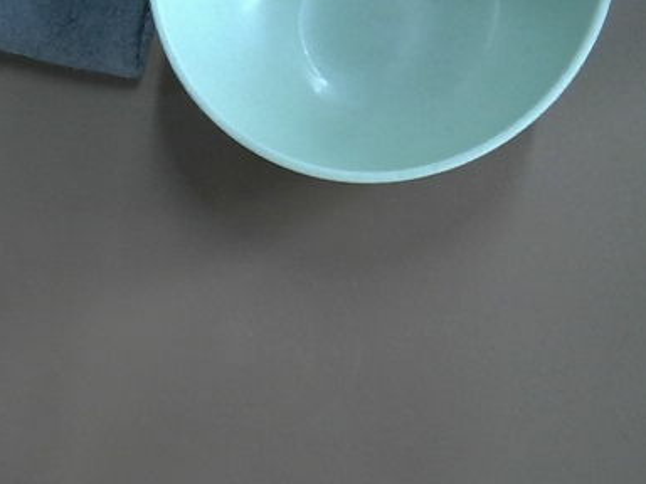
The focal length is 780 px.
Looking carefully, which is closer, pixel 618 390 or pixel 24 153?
pixel 618 390

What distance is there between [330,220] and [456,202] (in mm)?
45

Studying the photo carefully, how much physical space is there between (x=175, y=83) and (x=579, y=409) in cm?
18.6

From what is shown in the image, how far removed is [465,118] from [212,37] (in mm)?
85

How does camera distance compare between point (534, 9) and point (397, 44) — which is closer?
point (534, 9)

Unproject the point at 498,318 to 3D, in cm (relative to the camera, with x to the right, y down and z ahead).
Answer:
(6.1, 2.7, 27.6)

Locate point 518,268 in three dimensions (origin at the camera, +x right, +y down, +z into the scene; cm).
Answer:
(6.8, 0.9, 27.7)

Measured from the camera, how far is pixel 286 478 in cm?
27.7

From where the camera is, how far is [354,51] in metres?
0.28

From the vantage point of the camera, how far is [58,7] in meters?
0.29

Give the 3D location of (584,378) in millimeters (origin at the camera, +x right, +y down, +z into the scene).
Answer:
(90, 47, 272)

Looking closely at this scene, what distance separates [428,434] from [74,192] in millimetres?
159

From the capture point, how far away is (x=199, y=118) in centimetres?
29.1

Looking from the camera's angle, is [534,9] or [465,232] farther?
[465,232]

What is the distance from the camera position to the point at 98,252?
0.29 meters

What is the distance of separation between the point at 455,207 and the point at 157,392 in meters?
0.13

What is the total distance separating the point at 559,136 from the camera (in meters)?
0.28

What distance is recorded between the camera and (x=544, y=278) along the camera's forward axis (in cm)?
27.6

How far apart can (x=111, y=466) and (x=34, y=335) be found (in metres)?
0.06

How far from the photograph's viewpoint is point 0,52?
0.30 meters

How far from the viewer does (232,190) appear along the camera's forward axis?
0.29 metres
